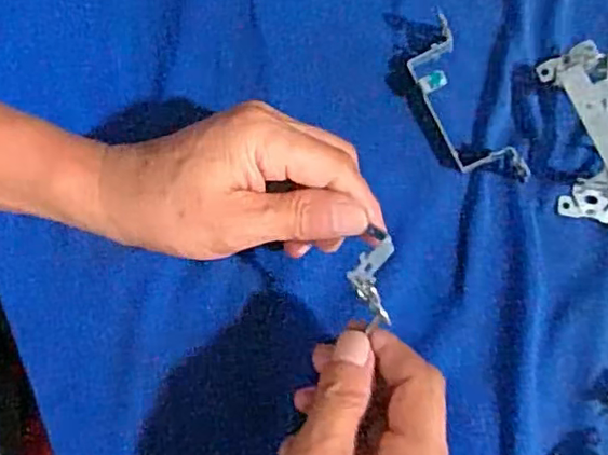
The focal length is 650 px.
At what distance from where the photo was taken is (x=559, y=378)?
0.353m

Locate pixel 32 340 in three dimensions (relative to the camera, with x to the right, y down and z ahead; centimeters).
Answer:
(-14.8, 6.1, 34.8)

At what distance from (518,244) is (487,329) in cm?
4.9

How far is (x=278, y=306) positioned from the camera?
0.354 metres

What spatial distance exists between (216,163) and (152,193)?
1.29 inches

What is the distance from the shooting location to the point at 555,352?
0.357 metres

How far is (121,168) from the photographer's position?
0.980 ft

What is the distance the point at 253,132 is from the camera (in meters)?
0.286

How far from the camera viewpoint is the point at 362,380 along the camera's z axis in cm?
28.8

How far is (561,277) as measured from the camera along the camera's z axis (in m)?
0.367

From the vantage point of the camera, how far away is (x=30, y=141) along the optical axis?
297 mm

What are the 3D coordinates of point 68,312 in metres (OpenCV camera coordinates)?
(-0.129, 0.046, 0.351)

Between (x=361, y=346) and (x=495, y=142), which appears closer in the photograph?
(x=361, y=346)

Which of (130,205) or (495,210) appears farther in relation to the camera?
(495,210)

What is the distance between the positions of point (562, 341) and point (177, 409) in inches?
8.02

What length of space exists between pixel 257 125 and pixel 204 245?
6.0 cm

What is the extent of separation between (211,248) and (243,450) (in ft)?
0.374

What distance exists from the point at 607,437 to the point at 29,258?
30.9 cm

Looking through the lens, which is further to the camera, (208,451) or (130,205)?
(208,451)

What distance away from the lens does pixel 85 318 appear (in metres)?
0.352

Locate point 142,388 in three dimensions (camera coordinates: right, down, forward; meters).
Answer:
(-0.087, 0.086, 0.350)
